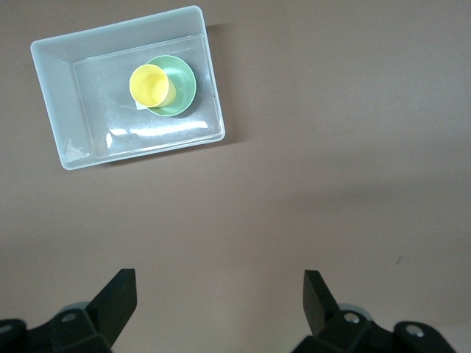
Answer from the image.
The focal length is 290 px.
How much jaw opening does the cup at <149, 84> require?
About 8.0 cm
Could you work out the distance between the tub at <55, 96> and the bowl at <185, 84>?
About 25.3 cm
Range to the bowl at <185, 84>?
About 61.1 cm
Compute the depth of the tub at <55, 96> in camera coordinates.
About 55.2 cm
